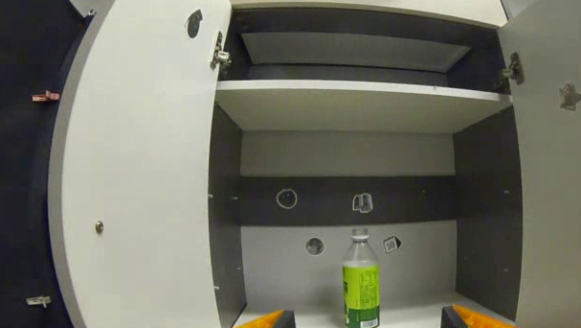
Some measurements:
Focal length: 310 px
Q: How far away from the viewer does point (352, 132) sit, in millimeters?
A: Approx. 673 mm
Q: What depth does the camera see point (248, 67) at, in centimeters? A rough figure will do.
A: Approx. 69 cm
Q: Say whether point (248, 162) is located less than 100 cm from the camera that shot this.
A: Yes
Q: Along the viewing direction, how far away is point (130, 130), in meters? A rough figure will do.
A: Approx. 0.23 m
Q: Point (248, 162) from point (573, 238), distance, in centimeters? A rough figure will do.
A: Approx. 63 cm
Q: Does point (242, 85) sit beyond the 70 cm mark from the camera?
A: No
